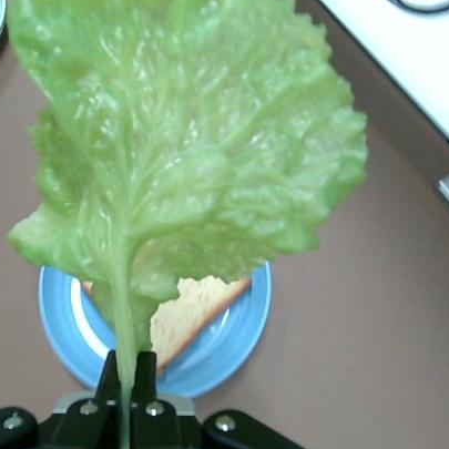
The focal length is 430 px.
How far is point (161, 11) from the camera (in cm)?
11.7
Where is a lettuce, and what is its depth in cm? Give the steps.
Position in the image: (197, 136)
Endpoints: (42, 202), (296, 14)
Span in the image = √((296 − 42)² + (202 − 14)²) = 316 px
Actual span ≈ 9.6 cm
Distance from the camera = focal length × actual span ÷ span in the image = 430 × 9.6 ÷ 316 = 13.1 cm
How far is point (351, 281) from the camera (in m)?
0.376
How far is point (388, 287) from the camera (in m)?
0.370
